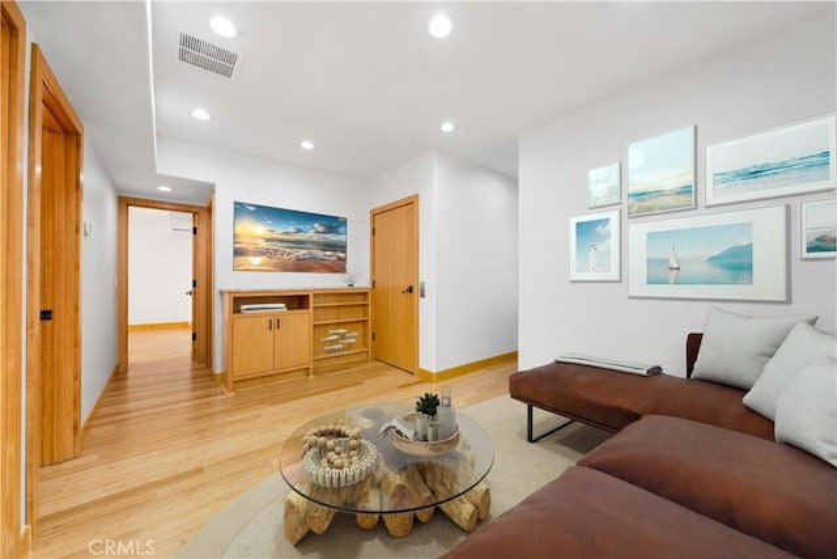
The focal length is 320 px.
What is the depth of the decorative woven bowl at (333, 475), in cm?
127.3
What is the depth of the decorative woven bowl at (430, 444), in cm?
146.4
